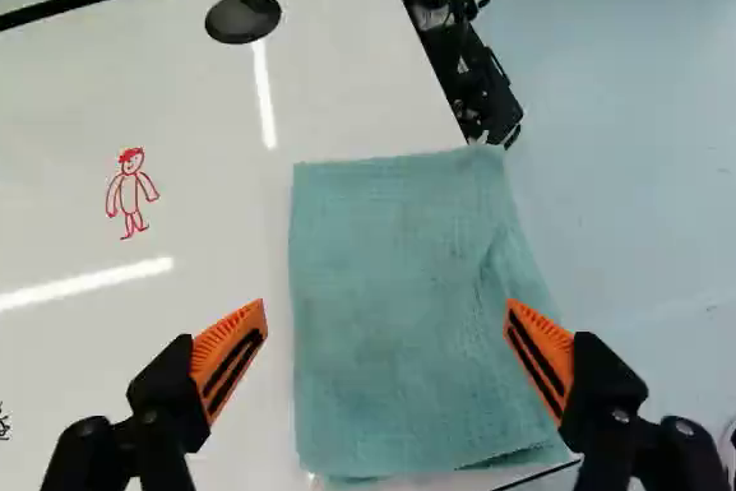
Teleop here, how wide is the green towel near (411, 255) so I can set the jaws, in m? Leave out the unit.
0.185
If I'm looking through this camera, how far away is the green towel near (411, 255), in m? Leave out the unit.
0.236
